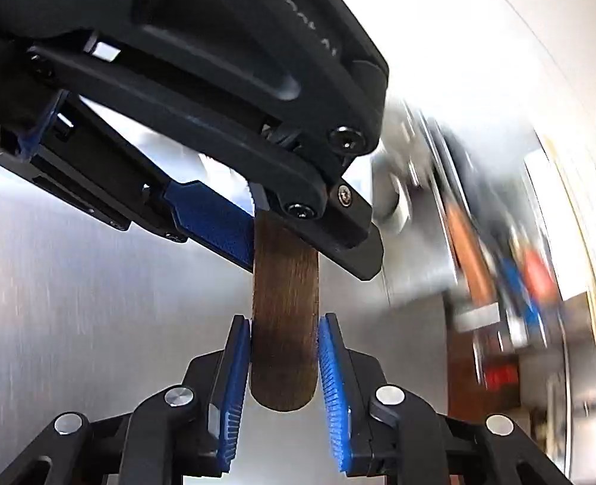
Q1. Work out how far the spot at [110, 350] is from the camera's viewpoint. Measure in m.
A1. Roughly 0.346 m from the viewpoint.

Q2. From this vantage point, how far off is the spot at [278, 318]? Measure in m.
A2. The camera is 0.125 m from the spot at [278, 318].

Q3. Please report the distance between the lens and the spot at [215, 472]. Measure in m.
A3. Maybe 0.072 m.

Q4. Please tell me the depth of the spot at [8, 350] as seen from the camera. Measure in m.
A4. The spot at [8, 350] sits about 0.282 m away.

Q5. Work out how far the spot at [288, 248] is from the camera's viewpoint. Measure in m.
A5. Approximately 0.125 m.

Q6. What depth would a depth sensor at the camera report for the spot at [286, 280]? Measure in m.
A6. About 0.125 m.

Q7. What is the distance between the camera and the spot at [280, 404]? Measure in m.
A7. Maybe 0.129 m.

